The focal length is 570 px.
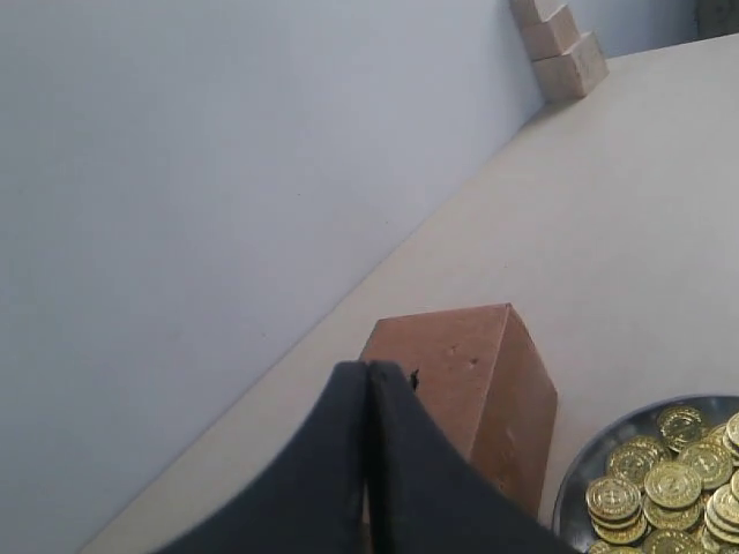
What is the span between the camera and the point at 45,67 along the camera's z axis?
57.0 cm

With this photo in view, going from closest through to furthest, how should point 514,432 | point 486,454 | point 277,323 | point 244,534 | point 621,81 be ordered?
point 244,534 → point 486,454 → point 514,432 → point 277,323 → point 621,81

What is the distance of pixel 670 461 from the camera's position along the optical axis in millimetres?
391

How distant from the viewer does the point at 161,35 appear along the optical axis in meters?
0.630

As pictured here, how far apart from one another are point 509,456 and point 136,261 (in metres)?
0.457

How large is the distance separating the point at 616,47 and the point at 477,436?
975mm

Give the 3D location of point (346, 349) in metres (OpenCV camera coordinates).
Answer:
(-0.025, 0.123, 0.712)

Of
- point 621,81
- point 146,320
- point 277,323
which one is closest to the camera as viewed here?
point 146,320

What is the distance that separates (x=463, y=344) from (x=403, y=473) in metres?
0.370

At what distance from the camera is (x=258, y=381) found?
75.5 cm

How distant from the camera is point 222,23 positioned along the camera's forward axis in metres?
0.668

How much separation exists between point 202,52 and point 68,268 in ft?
0.926

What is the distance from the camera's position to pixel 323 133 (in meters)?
0.766

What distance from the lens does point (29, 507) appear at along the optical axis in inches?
24.40

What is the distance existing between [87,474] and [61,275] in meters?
0.233

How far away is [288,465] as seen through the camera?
0.077 m

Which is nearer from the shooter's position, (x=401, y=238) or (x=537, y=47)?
(x=401, y=238)

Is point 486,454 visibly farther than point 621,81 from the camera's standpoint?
No

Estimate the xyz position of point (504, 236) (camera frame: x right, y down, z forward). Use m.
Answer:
(0.178, -0.020, 0.739)

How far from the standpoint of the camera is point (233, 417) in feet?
2.349

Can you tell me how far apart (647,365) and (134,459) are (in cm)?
56.7

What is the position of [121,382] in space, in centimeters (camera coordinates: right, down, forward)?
(-28.1, 15.0, 65.6)

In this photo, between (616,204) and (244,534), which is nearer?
(244,534)
